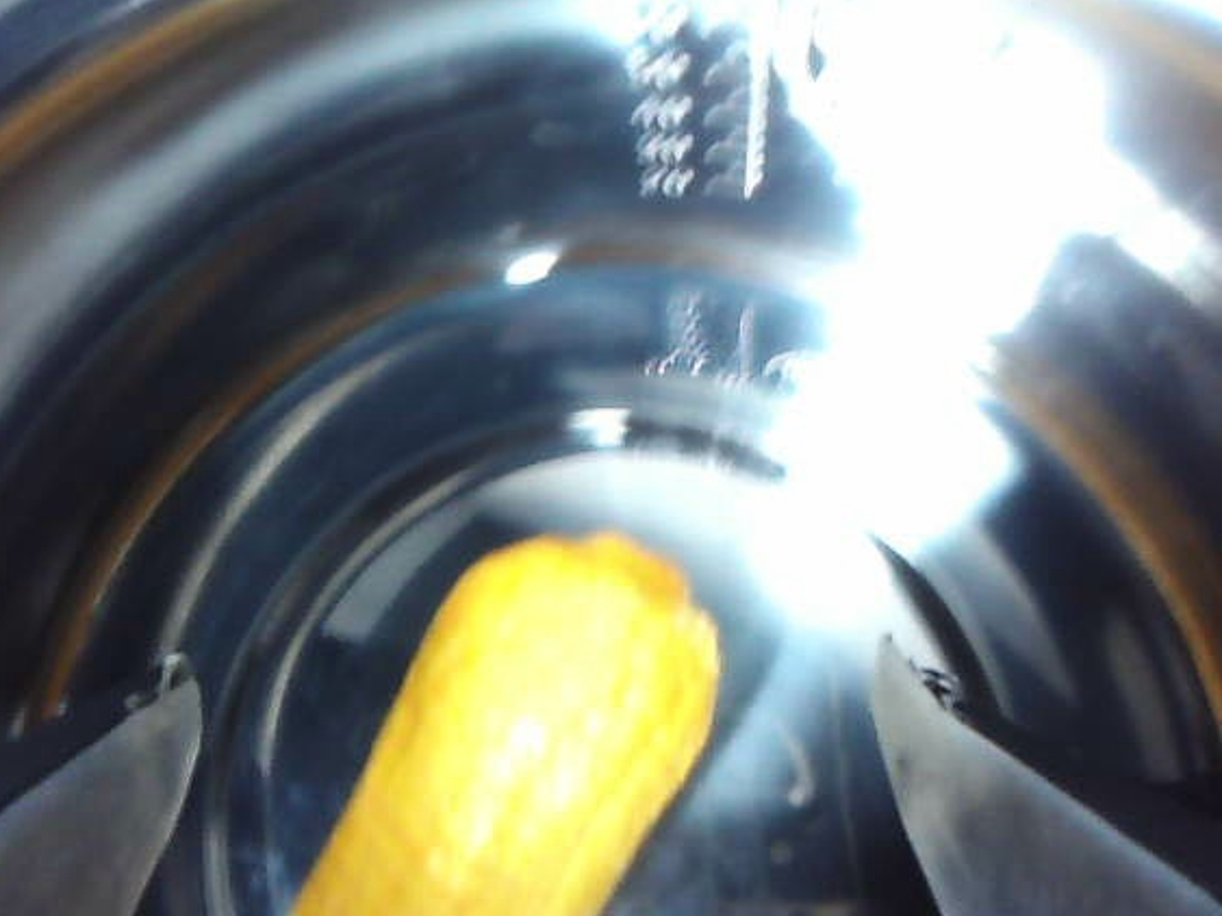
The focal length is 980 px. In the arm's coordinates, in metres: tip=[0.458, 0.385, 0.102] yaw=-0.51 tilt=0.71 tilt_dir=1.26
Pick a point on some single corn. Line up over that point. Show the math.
Single corn: pixel (517, 784)
Going straight down, the gripper lands at: (544, 685)
Offset right in the image ≈ -0.002 m
Offset up in the image ≈ -0.014 m
Image right, in the arm's axes = (cos(yaw), sin(yaw)) = (cos(-0.51), sin(-0.51)) = (0.873, -0.488)
Image up, in the arm's axes = (-sin(yaw), cos(yaw)) = (0.488, 0.873)
Move = offset right · image right + offset up · image up = -0.002 · (0.873, -0.488) + (-0.014) · (0.488, 0.873) = (-0.009, -0.011) m
New position = tip + move = (0.458, 0.385) + (-0.009, -0.011) = (0.449, 0.374) m
Length of the move = √((-0.009)² + (-0.011)²) = 0.014 m
Lined up to begin with (within 0.02 m)? 0.014 < 0.02, so yes
